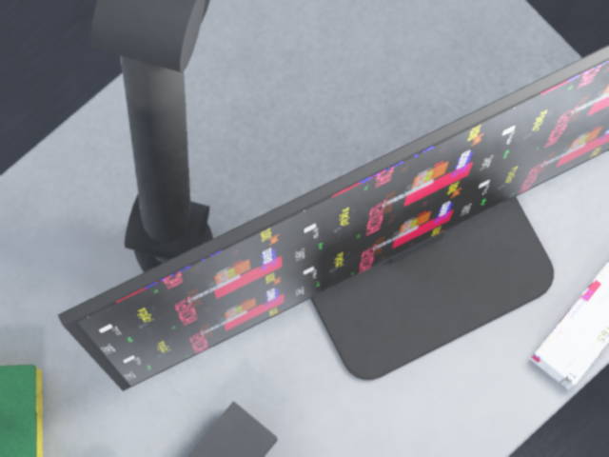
### Pixel (545, 281) is how far from the camera?
5.1 feet from the camera.

### Distance of the monitor seen at (367, 234) relative to pixel (545, 281)?
Roughly 1.0 feet in a straight line.

### Tell me the distance from the viewpoint to pixel (108, 55).
The depth is 7.5 feet.

### From where this photo was taken, how far away is pixel (524, 250)?
That's 5.1 feet.

### Tell me the distance from the viewpoint to the monitor seen at (367, 234).
Depth: 4.2 feet.

